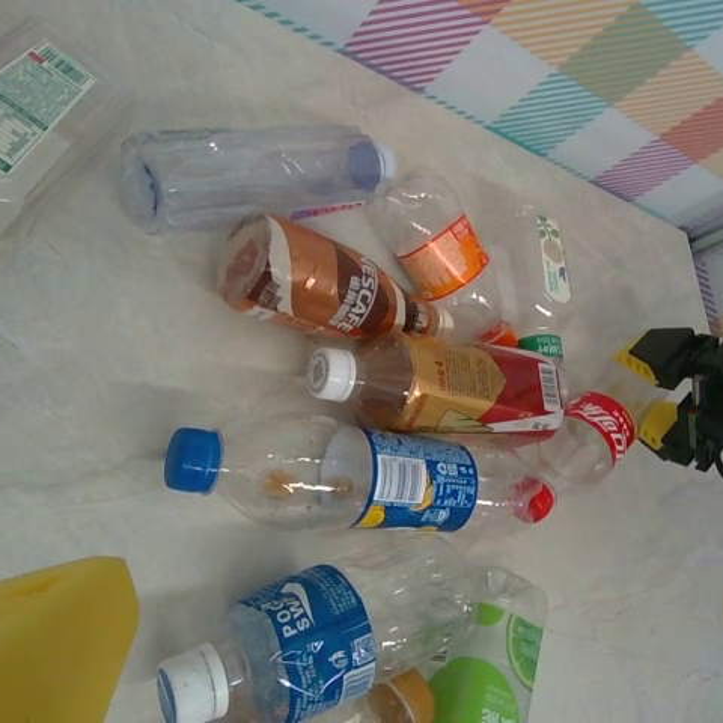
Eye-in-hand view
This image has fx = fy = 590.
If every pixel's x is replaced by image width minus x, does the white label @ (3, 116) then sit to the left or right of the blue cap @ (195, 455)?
Right.

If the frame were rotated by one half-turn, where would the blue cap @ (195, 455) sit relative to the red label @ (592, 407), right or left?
Right.

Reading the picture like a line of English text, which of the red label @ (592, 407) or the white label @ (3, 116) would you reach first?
The white label.

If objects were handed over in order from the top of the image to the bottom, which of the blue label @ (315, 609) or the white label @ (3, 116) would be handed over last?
The blue label.

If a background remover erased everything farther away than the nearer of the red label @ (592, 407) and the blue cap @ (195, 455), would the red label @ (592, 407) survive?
No.

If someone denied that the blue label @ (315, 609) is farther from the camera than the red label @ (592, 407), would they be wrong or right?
Right.

